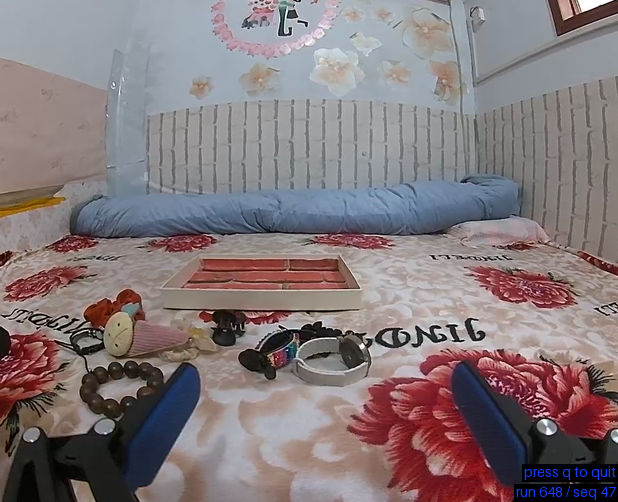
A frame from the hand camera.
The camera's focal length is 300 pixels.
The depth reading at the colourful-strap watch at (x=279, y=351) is 11.8 inches.
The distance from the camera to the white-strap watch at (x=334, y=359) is 12.8 inches.
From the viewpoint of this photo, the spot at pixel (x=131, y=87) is 53.3 inches away.
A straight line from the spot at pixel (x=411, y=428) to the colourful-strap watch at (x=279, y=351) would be 6.0 inches long.
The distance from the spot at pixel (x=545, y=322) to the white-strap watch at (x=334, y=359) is 13.6 inches.
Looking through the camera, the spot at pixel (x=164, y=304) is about 17.9 inches away.
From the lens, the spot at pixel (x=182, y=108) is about 55.5 inches away.
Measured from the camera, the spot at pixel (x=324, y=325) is 16.6 inches away.
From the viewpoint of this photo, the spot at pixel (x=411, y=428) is 7.8 inches away.
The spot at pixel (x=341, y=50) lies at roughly 53.1 inches from the camera.
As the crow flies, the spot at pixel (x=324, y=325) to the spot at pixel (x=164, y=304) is 10.3 inches.
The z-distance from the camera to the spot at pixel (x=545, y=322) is 14.3 inches.
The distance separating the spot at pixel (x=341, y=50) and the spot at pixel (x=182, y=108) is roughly 35.0 inches.
